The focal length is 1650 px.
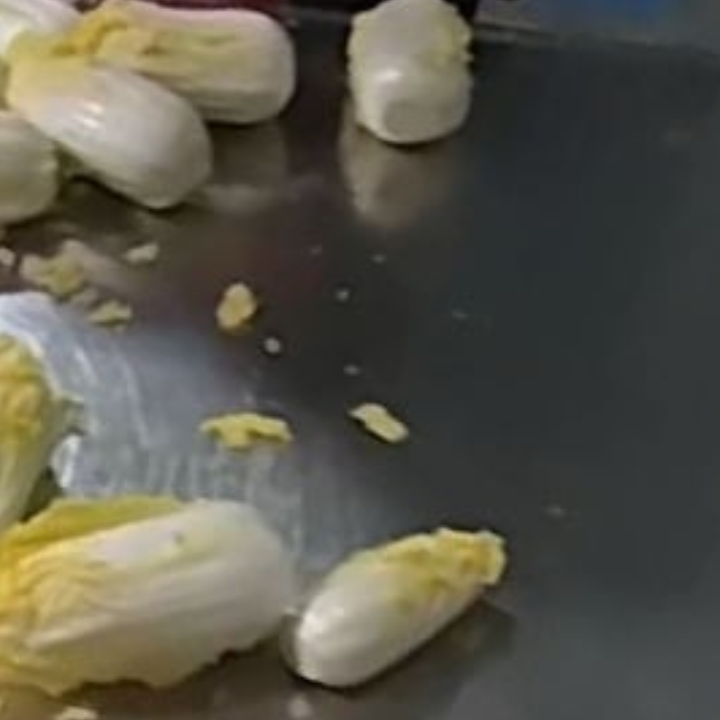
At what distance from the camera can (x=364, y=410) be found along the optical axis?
0.88m

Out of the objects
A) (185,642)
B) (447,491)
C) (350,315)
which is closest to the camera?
(185,642)

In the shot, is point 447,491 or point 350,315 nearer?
point 447,491

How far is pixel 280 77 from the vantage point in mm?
1052

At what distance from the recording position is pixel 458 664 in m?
0.77

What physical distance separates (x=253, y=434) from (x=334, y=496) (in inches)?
2.15

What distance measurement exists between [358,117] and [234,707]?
1.532 ft

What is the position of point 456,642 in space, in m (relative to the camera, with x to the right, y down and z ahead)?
(0.046, 0.135, 0.781)

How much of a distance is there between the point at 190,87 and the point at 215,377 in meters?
0.20

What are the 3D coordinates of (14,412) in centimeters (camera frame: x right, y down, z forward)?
(-16.3, 2.5, 77.4)

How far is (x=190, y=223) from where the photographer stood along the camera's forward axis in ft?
3.28

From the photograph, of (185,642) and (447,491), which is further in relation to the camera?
(447,491)

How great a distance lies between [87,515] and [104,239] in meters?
0.27

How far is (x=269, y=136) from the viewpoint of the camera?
1079 mm

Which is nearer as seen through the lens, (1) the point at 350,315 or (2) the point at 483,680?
(2) the point at 483,680

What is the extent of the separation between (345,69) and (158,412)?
1.056ft

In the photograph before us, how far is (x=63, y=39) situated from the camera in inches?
39.89

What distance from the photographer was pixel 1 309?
92.9 centimetres

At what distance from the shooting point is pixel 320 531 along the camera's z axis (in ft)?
2.74

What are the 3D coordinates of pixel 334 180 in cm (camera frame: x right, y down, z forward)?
(-1.7, -11.3, 106.4)

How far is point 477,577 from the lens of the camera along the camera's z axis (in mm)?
776

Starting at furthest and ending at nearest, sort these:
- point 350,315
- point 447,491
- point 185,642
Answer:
1. point 350,315
2. point 447,491
3. point 185,642

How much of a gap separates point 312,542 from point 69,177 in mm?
307
